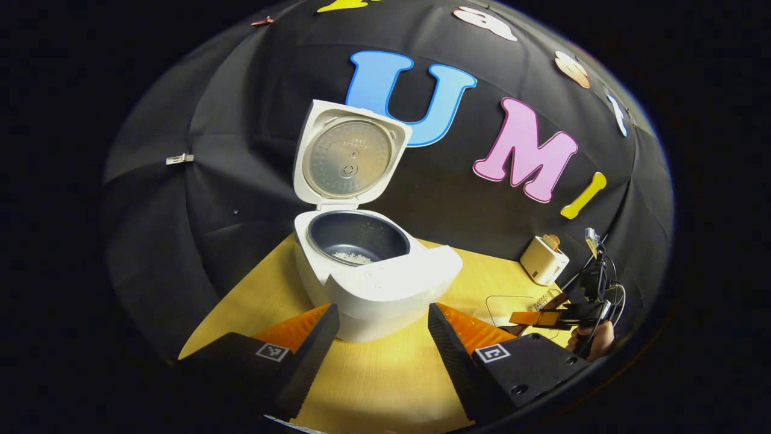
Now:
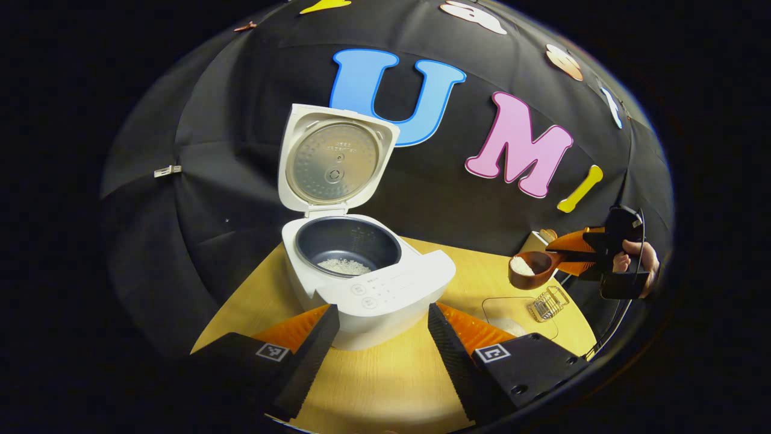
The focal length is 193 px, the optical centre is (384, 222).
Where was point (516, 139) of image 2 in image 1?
[523, 144]
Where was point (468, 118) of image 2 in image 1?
[478, 122]
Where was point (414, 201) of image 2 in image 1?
[422, 201]
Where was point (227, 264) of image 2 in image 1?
[232, 256]
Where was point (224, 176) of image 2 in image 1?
[236, 168]
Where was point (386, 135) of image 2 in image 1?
[399, 135]
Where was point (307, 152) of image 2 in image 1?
[324, 147]
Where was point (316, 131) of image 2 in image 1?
[334, 126]
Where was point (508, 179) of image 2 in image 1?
[514, 183]
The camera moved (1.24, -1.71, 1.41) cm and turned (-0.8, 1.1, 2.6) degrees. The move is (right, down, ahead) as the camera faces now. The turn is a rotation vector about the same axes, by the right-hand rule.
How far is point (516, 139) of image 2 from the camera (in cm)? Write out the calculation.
Same point in image 1: (523, 144)
Lens distortion: too large to triangulate
Depth by eye ≈ 40.6 cm
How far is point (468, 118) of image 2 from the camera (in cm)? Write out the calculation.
Same point in image 1: (478, 122)
Lens distortion: too large to triangulate
Depth by eye ≈ 39.9 cm
